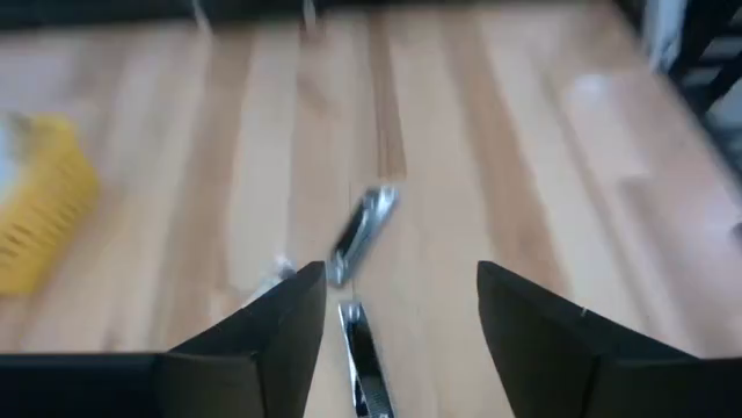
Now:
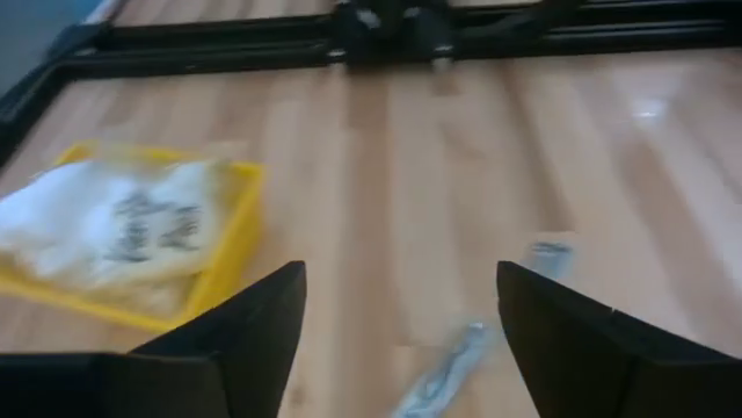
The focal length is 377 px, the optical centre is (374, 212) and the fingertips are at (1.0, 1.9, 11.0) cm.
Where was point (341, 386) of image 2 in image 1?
[154, 329]
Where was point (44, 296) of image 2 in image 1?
out of view
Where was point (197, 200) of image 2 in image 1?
out of view
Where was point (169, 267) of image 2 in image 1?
out of view
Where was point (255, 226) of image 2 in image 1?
[81, 184]
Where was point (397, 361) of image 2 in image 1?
[211, 304]
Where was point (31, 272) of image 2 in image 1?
out of view
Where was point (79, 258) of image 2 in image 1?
out of view
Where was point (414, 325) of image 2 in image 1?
[234, 270]
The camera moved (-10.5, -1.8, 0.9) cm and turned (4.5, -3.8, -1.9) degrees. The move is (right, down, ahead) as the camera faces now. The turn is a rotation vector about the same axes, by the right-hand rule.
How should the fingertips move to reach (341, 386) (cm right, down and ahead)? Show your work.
Match in image 1: (154, 329)
Lens distortion: small
Corrected for the turn = (154, 329) rotated by (-4.5, 3.8, 1.9) degrees = (177, 350)
Disparity in x = 177 - 341 = -164 px
Pixels from centre = 177 - 374 = -197 px
Depth = (focal length * move right - pixels from centre * move ahead) / disparity = (377 * (-10.5) - (-197) * 0.9) / (-164) = (-3958.5 - (-177.3)) / (-164) = -3781.2 / (-164) = 23.1 cm
Right of the camera = (x - centre x) * depth / focal length = (341 - 374) * 23.1 / 377 = -2.0 cm
Down from the camera = (y - centre y) * depth / focal length = (386 - 212) * 23.1 / 377 = 10.7 cm
From the fingertips = (right, down, depth) - fingertips = (-2.0, 10.7, 23.1) - (1.0, 1.9, 11.0) = (-3.0, 8.8, 12.1) cm
Between the fingers? no
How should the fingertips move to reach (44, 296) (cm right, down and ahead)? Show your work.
Match in image 1: out of view, so can't triangulate
Depth ~ 20.2 cm
Right of the camera ~ -17.9 cm
Down from the camera ~ 4.6 cm
From the fingertips = (right, down, depth) - fingertips = (-17.9, 4.6, 20.2) - (1.0, 1.9, 11.0) = (-18.9, 2.7, 9.2) cm
Between the fingers? no
